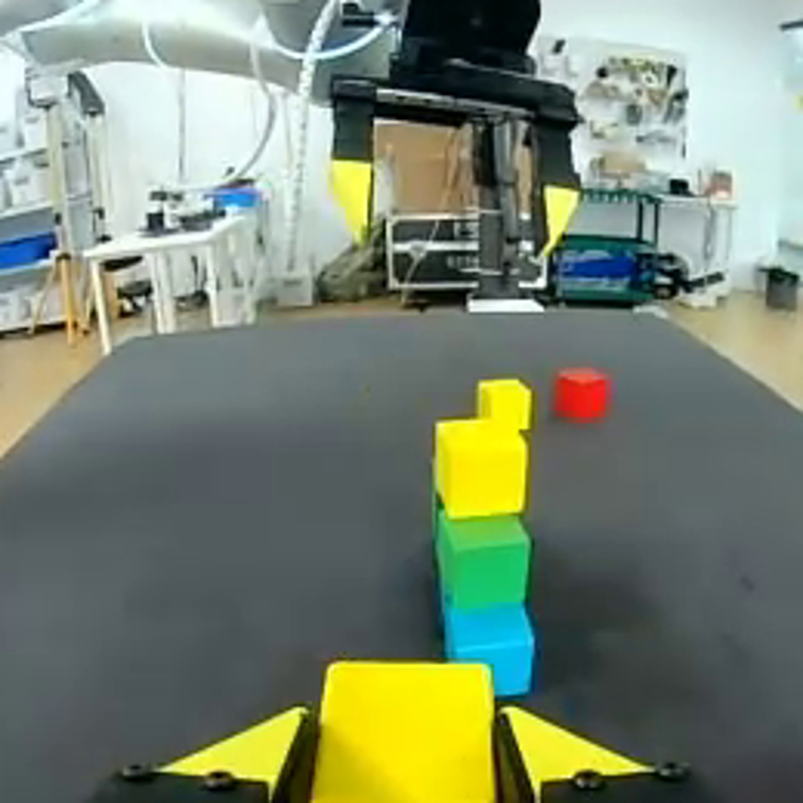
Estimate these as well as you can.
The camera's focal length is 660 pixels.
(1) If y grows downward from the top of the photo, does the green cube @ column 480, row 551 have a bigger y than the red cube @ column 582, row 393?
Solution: Yes
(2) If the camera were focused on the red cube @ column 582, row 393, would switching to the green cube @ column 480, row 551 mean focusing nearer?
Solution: Yes
